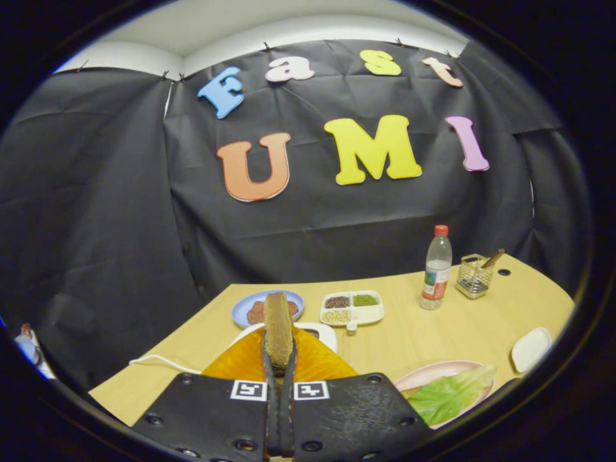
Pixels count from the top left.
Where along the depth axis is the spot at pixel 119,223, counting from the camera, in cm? approx. 51.4 cm
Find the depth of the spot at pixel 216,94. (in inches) approx. 28.9 in
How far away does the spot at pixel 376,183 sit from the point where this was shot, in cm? approx. 76.4 cm
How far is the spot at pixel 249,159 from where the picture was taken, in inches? approx. 31.2 in
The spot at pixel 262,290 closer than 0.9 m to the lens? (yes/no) yes
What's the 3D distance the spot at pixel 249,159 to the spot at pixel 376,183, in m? approx. 0.527 m
